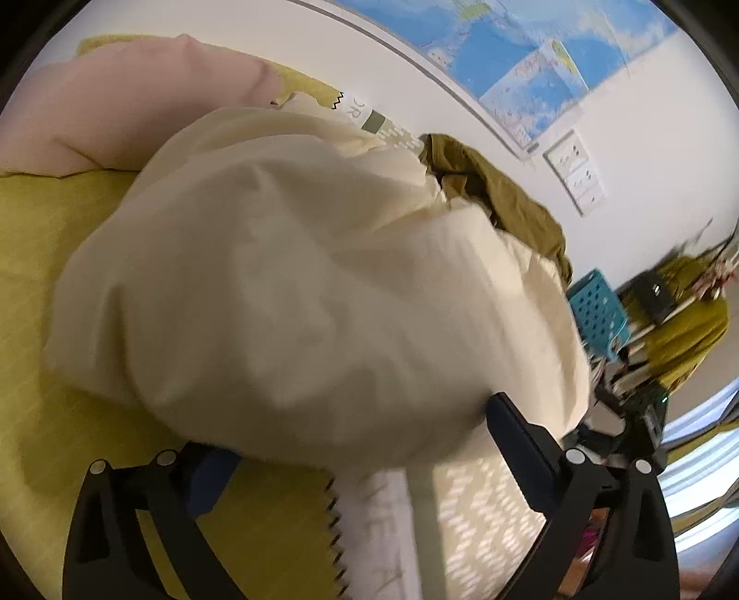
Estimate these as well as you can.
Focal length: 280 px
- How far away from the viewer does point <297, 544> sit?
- Around 8.1 cm
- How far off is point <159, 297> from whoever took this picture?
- Around 7.1 cm
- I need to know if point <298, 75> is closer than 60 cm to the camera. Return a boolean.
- True
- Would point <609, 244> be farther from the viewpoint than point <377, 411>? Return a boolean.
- True
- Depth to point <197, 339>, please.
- Around 7.1 cm
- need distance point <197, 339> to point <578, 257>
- Around 91.6 cm
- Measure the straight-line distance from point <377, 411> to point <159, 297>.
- Around 8.0 cm
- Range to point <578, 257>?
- Around 67.1 cm
